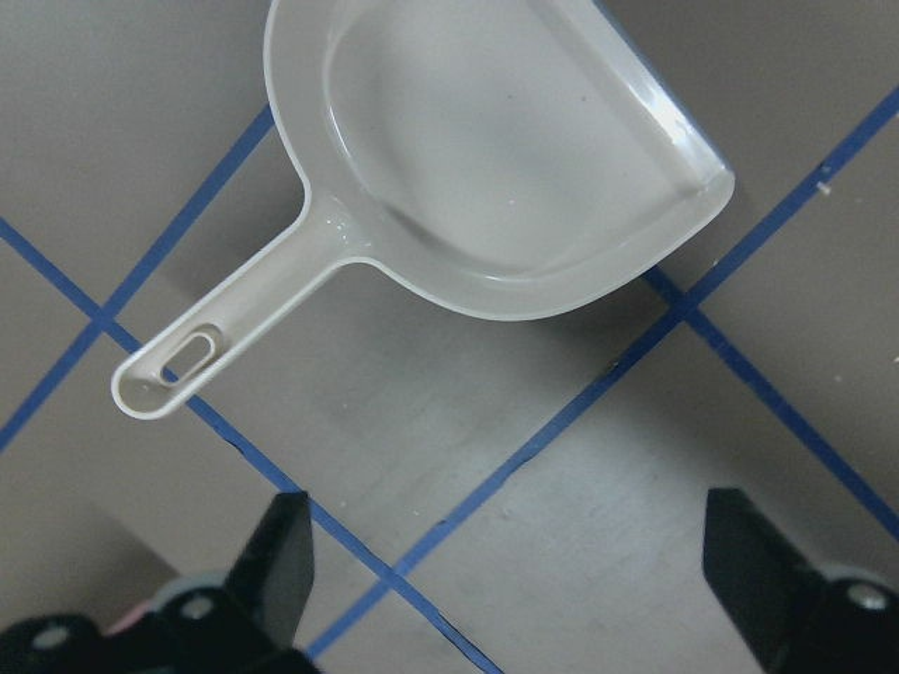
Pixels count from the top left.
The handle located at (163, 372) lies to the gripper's left.
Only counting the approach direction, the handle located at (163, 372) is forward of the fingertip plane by 15 cm.
